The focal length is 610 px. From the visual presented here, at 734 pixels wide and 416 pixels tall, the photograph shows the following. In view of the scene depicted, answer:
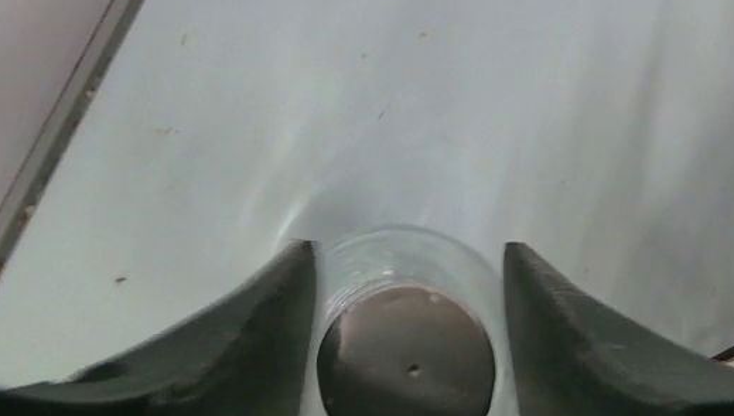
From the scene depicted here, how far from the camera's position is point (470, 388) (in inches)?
4.37

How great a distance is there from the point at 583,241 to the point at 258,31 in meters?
0.235

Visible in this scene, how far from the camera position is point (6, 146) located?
38.7 centimetres

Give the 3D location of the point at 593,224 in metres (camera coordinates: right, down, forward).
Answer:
(0.134, 0.010, 0.350)

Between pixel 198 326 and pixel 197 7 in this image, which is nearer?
pixel 198 326

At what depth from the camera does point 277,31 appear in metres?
0.380

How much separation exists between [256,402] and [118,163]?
30.7 centimetres

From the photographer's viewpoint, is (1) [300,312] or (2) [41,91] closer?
(1) [300,312]

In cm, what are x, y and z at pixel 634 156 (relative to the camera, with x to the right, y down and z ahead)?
(16.4, -3.1, 35.8)

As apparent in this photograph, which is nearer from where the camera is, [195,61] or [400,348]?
[400,348]

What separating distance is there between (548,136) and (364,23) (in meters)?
0.135

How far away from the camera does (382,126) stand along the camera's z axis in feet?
1.198

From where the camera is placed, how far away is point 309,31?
37.9 cm

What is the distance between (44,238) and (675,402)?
369 millimetres

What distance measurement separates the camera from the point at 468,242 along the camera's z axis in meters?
0.350

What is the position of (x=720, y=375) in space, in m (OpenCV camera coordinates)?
(0.041, 0.019, 0.067)

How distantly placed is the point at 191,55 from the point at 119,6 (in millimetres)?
68

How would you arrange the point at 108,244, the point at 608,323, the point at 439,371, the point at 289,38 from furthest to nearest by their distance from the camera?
the point at 289,38 > the point at 108,244 > the point at 439,371 > the point at 608,323

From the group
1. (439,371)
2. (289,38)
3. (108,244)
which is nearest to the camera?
(439,371)

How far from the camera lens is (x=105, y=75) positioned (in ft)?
1.240

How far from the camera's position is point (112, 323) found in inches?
13.57

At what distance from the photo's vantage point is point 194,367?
78 mm
